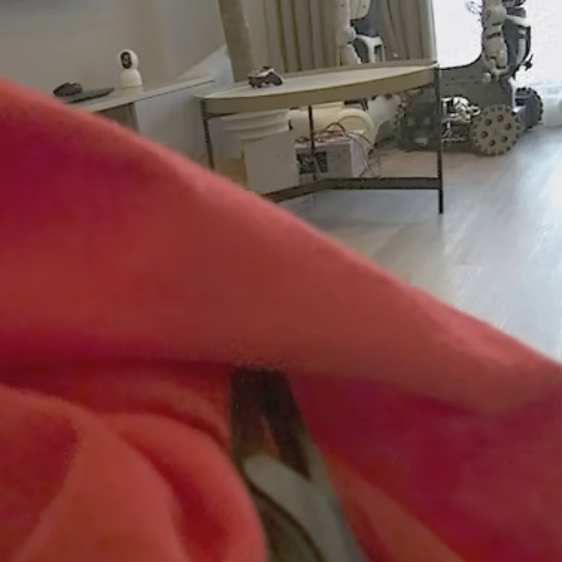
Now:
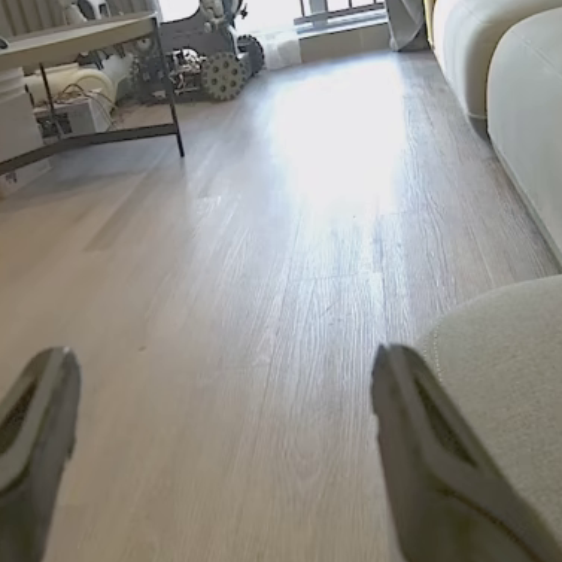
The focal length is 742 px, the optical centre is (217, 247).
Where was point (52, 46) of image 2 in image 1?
[329, 90]
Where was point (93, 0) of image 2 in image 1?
[369, 41]
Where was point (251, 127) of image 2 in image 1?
[520, 190]
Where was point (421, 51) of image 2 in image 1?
out of view
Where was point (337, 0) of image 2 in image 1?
out of view
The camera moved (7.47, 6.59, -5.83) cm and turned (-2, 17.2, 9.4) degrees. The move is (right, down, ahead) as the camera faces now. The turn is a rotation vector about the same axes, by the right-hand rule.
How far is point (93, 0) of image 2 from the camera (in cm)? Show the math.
In image 1: (369, 41)
Lens distortion: small
Without the rotation = (369, 41) rotated by (2, -17.2, -9.4) degrees = (107, 11)
Parallax in x = 107 - 93 = 14 px
Pixels from centre = 107 - 217 = -110 px
Depth = (focal length × move right - pixels from centre × move ahead) / parallax = (742 × 7.47 - (-110) × (-5.83)) / 14 = (5542.74 - 641.3) / 14 = 4901.44 / 14 = 350.1 cm
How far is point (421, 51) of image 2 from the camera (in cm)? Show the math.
In image 1: out of view, so can't triangulate
Depth by eye ≈ 343.3 cm
